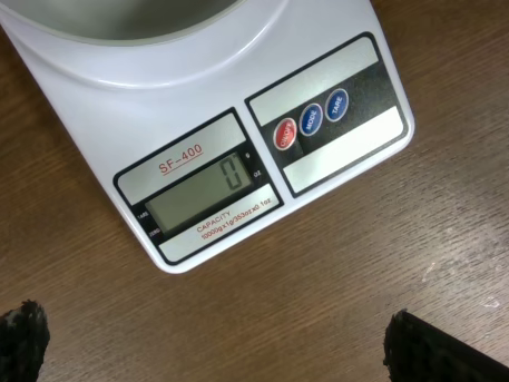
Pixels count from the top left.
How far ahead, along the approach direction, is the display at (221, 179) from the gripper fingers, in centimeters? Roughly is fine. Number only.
10
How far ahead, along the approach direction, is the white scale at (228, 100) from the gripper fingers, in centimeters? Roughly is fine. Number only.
10
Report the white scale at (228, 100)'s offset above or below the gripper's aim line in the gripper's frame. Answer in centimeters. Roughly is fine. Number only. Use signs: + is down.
-4
